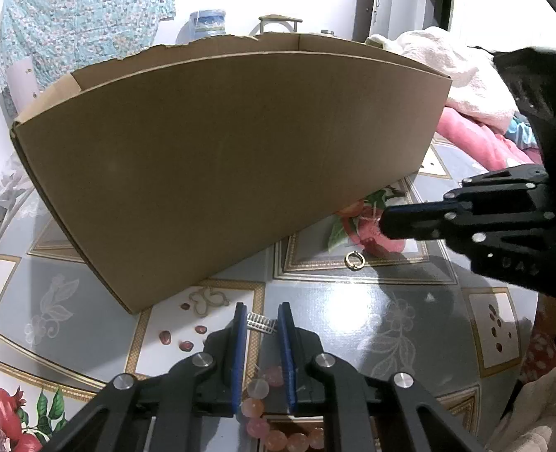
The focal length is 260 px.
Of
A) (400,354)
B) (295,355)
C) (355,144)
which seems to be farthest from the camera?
(355,144)

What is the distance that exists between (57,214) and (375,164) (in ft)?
0.604

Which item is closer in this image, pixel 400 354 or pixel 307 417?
pixel 307 417

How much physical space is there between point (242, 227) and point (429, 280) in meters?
0.128

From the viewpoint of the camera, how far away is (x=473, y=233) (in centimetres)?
10.2

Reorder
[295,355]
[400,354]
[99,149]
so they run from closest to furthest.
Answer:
[99,149], [295,355], [400,354]

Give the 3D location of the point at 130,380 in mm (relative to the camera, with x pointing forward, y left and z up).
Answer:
(57, 45, -46)

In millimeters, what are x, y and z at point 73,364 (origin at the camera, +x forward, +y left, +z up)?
(90, 112, -74)

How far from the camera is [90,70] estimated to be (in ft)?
0.534

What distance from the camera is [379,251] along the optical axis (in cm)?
16.3

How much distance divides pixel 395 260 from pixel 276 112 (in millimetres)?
123

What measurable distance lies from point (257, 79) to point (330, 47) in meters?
0.266

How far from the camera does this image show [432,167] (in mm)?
255

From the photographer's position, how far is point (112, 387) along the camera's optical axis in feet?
0.174

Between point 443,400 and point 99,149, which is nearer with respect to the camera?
point 99,149

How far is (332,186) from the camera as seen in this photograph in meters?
0.154

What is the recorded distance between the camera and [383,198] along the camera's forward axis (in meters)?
0.204

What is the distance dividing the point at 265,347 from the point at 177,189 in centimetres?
8.4

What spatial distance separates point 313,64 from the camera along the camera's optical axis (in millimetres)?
83

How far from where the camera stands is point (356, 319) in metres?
0.127

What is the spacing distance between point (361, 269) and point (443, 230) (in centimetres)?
5.7

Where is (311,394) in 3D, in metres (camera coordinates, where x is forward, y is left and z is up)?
(0.065, -0.011, -0.051)

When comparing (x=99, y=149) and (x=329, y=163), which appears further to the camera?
(x=329, y=163)
